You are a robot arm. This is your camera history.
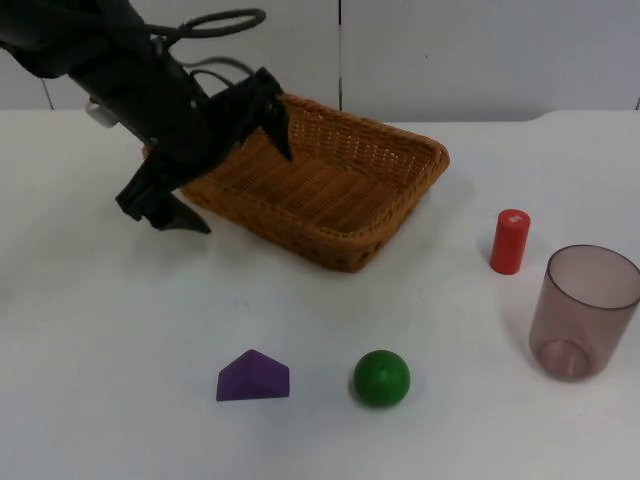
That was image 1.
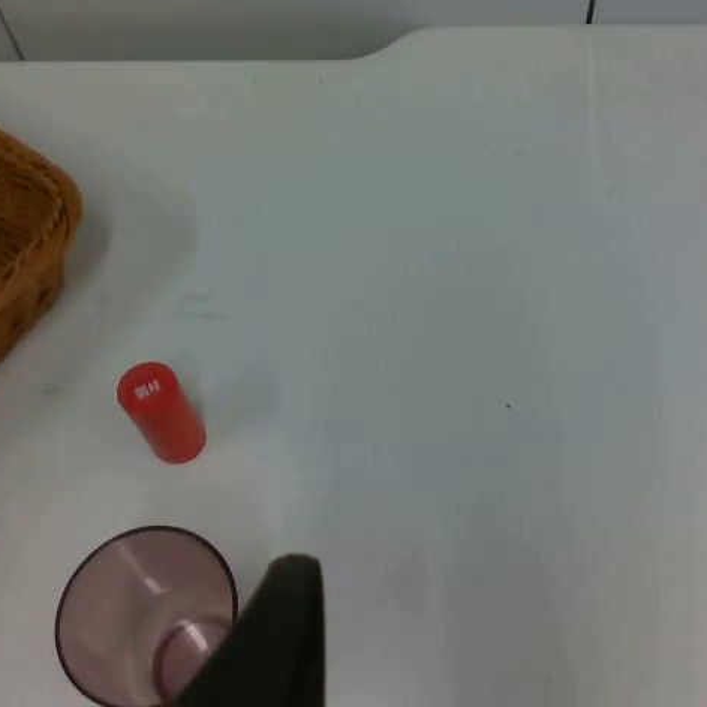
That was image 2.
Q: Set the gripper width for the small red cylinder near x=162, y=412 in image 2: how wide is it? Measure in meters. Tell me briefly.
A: About 0.028 m.
